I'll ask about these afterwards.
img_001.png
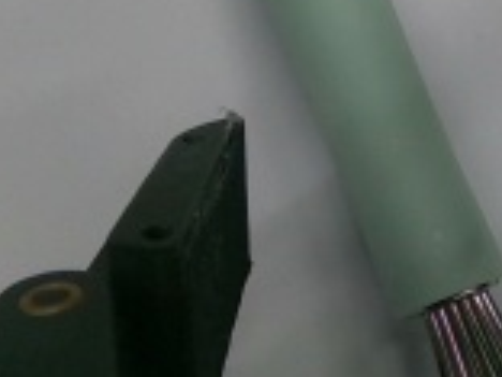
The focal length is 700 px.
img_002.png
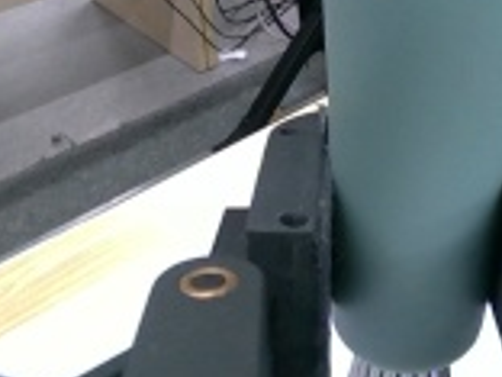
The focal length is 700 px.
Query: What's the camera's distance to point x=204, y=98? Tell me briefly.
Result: Estimated at 1.743 m.
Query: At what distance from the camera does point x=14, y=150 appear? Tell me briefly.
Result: Approximately 1.634 m.
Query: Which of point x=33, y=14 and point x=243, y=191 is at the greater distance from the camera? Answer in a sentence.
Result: The farther one is point x=33, y=14.
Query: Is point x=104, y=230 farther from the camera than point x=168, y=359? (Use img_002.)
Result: Yes
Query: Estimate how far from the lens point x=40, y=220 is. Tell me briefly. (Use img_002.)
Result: Around 1.459 m.
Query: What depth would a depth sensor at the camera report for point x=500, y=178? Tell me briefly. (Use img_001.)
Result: Around 0.148 m.
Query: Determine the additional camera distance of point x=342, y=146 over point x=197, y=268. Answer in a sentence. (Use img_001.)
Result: Point x=342, y=146 is farther by 0.054 m.
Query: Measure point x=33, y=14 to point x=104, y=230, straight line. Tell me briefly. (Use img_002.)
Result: 1.764 m
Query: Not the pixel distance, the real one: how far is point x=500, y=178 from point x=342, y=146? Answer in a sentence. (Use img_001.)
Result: The distance is about 0.041 m.
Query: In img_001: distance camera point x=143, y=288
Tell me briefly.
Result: Approximately 0.074 m.
